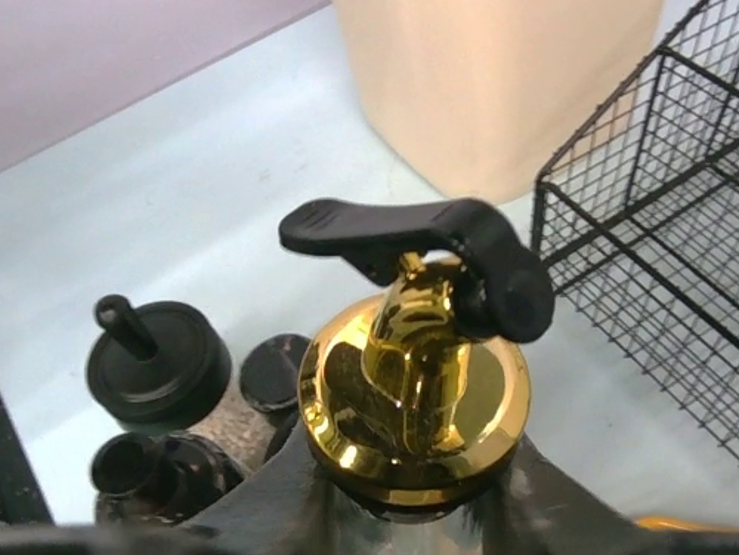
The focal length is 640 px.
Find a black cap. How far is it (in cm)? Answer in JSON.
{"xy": [160, 363], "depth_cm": 28.4}
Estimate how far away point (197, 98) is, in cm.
57.5
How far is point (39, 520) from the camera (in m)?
0.375
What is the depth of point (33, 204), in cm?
52.2
